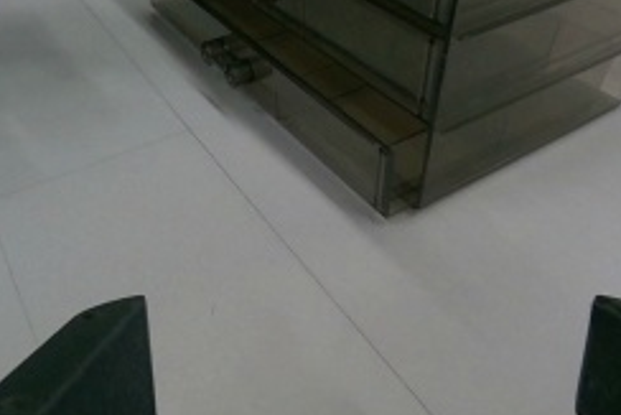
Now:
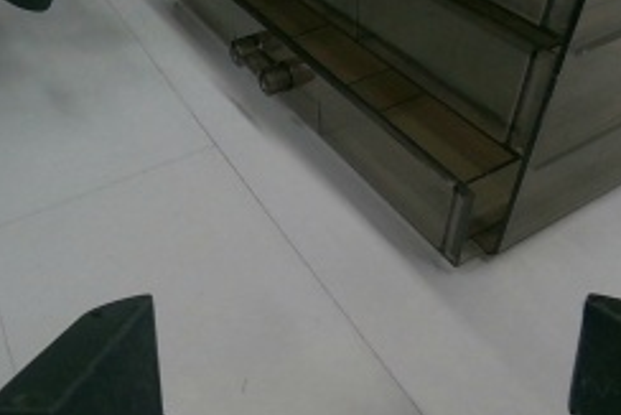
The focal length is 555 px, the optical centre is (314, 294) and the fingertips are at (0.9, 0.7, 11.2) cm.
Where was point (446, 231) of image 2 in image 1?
[376, 188]
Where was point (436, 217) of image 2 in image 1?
[368, 178]
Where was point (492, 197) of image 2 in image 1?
[414, 163]
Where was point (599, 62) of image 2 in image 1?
[484, 48]
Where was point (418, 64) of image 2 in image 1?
[353, 57]
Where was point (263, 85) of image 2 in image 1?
[229, 78]
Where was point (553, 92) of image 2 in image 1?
[445, 69]
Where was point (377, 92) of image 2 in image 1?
[326, 83]
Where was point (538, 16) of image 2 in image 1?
[431, 11]
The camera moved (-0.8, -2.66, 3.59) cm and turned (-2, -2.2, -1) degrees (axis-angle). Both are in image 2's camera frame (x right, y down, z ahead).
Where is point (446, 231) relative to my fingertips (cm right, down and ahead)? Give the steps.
Match in image 1: (376, 188)
Lens distortion: small
Without the rotation = (376, 188) rotated by (2, 2.2, 1) degrees = (400, 168)
Shift in y = 168 - 231 = -63 px
Pixels from centre = 168 - 294 = -126 px
Depth = (focal length * move down - pixels from centre * move ahead) / shift = (555 * (-2.66) - (-126) * 3.59) / (-63) = (-1476.3 - (-452.34)) / (-63) = -1023.96 / (-63) = 16.3 cm
Right of the camera = (x - centre x) * depth / focal length = (446 - 314) * 16.3 / 555 = 3.9 cm
Down from the camera = (y - centre y) * depth / focal length = (231 - 294) * 16.3 / 555 = -1.9 cm
Offset = (right, down, depth) - fingertips = (3.9, -1.9, 16.3) - (0.9, 0.7, 11.2) = (3.0, -2.6, 5.1) cm
Between the fingers? no
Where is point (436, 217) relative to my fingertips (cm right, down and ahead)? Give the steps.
Match in image 1: (368, 178)
Lens distortion: small
Without the rotation = (368, 178) rotated by (2, 2.2, 1) degrees = (392, 158)
Shift in y = 158 - 217 = -59 px
Pixels from centre = 158 - 294 = -136 px
Depth = (focal length * move down - pixels from centre * move ahead) / shift = (555 * (-2.66) - (-136) * 3.59) / (-59) = (-1476.3 - (-488.24)) / (-59) = -988.06 / (-59) = 16.7 cm
Right of the camera = (x - centre x) * depth / focal length = (436 - 314) * 16.7 / 555 = 3.7 cm
Down from the camera = (y - centre y) * depth / focal length = (217 - 294) * 16.7 / 555 = -2.3 cm
Offset = (right, down, depth) - fingertips = (3.7, -2.3, 16.7) - (0.9, 0.7, 11.2) = (2.8, -3.0, 5.5) cm
Between the fingers? no
